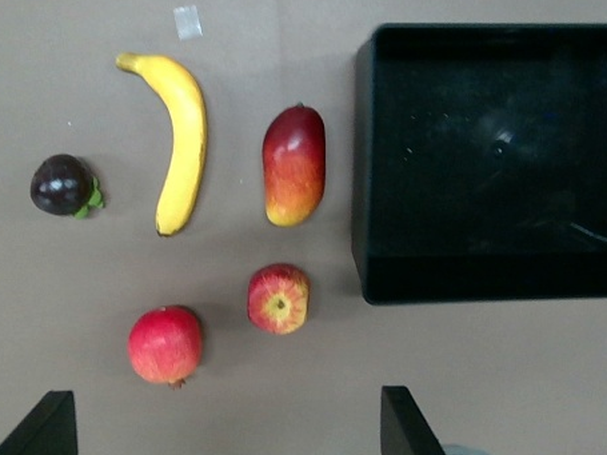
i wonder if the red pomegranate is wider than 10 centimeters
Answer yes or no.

No.

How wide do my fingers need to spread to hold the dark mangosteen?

About 6.5 centimeters, judging by the image.

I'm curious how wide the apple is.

6.2 centimeters, roughly.

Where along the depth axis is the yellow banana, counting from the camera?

I'd say 51.2 centimeters.

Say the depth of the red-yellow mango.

Close to 49.3 centimeters.

